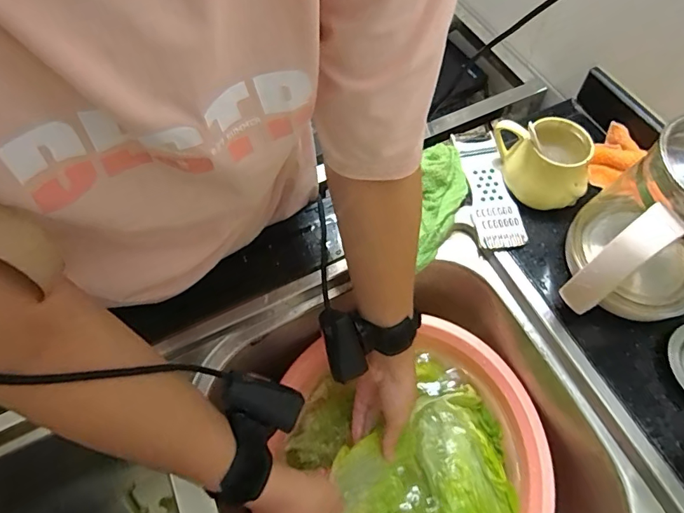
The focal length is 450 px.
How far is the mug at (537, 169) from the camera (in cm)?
52.8
